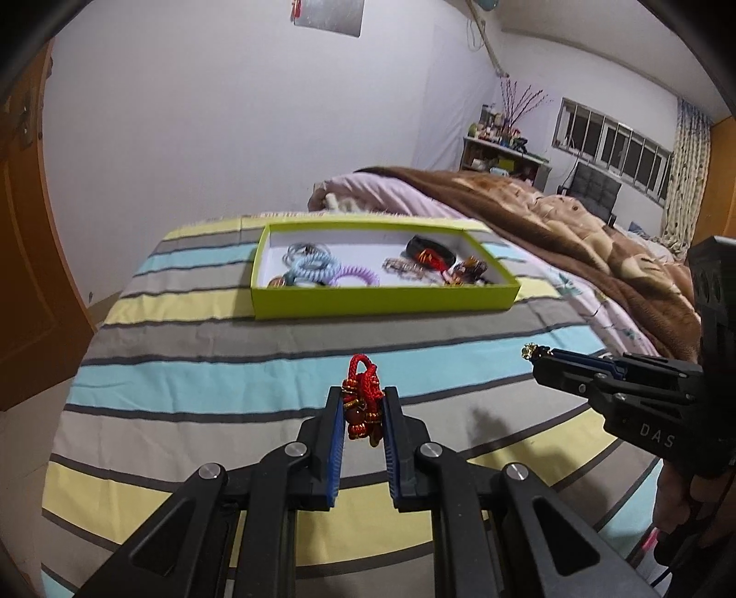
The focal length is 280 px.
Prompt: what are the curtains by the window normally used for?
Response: they're used to cover the window for privacy and to block light.

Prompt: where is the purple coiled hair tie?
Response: inside the green-edged box

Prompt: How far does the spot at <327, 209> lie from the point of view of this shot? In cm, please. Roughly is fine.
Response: 73

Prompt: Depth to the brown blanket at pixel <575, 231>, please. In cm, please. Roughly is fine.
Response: 71

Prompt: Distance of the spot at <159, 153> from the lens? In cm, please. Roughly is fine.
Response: 74

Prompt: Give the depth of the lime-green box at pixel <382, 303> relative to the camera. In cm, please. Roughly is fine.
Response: 26

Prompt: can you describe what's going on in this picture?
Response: a gripper is holding a small red knotted item over a striped cloth, and a second gripper held by a hand is on the right. behind them is a shallow green-edged box with hair ties and other small accessories in it. the room also has a brown patterned blanket, a shelf with things on it and a window with curtains.

